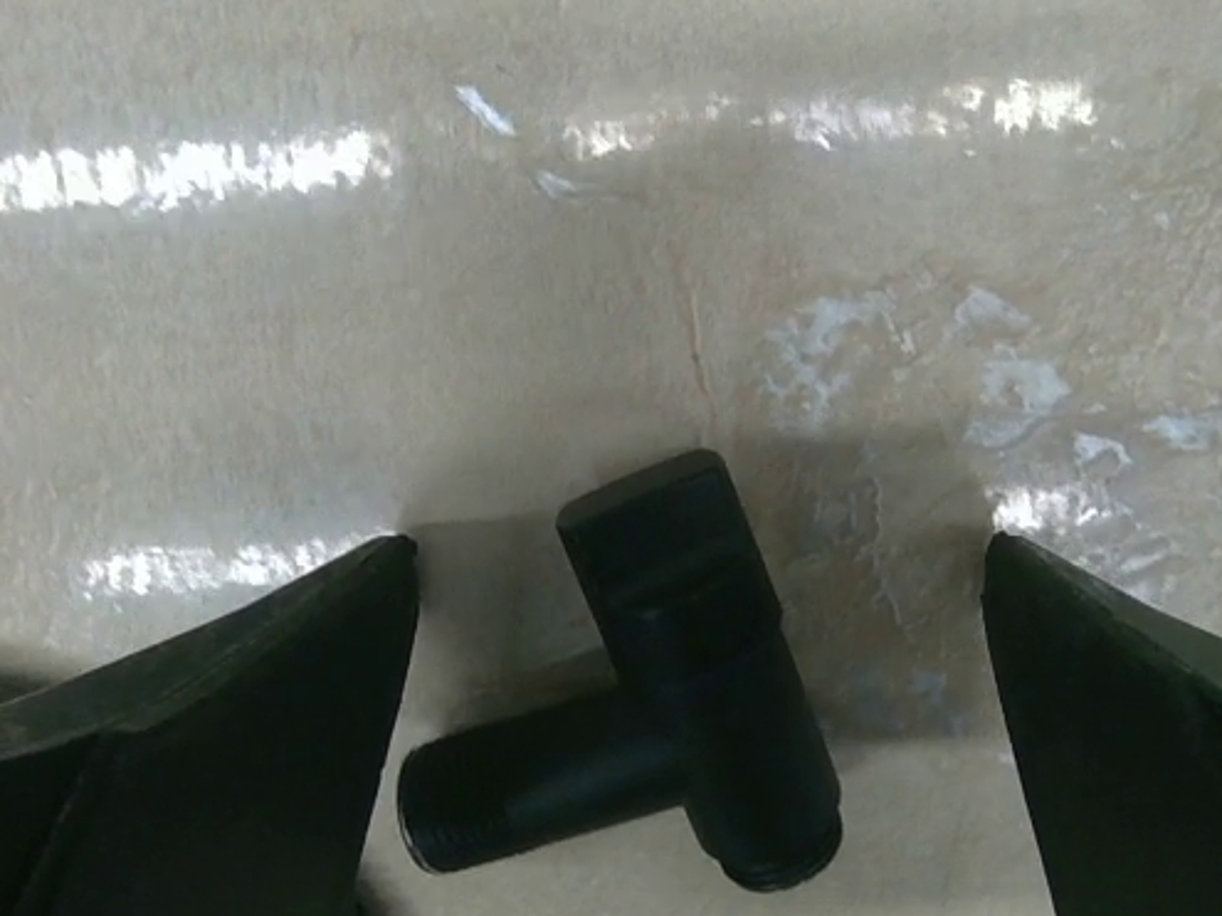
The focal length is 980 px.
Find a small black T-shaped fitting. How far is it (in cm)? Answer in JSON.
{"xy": [704, 724], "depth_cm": 13.6}
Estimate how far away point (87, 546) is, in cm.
15.1
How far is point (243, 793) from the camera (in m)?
0.093
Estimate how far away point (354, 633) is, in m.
0.122
